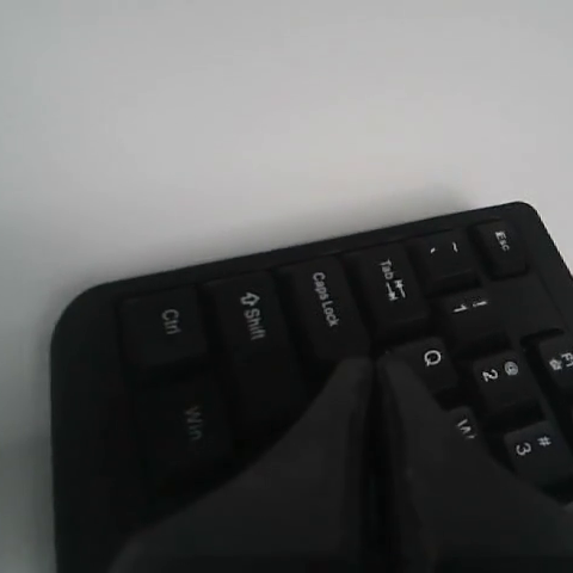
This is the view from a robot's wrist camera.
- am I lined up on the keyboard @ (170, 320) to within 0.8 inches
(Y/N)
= N
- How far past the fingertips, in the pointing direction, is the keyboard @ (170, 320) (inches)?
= 1.0
